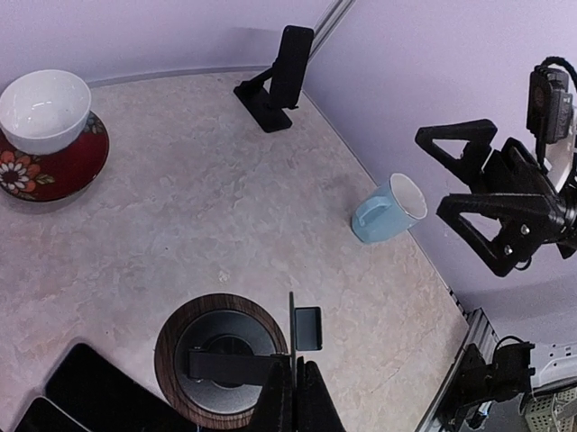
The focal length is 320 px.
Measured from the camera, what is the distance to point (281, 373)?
3.24 inches

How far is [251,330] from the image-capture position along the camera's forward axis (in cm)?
20.1

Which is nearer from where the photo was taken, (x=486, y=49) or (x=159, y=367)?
(x=159, y=367)

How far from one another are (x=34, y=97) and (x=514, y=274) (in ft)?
2.884

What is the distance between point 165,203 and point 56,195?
137mm

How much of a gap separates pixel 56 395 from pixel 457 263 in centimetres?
74.0

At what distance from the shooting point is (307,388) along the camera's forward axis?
2.94 inches

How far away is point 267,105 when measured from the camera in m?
0.514

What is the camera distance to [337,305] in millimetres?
432

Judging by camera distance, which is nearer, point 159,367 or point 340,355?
point 159,367

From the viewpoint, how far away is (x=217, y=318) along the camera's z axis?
0.638 feet

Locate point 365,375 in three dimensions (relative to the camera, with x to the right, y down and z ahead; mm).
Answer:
(105, 220, 394)

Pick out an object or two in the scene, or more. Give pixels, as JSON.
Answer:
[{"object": "thin dark tilted plate", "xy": [293, 325]}]

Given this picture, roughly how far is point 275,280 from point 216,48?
1.456 feet

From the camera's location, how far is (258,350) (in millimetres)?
198

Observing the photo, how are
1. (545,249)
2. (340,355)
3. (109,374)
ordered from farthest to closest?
(545,249), (340,355), (109,374)

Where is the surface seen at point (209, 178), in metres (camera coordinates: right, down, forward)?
(-0.110, -0.052, 0.429)

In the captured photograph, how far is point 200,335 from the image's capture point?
18.6 cm
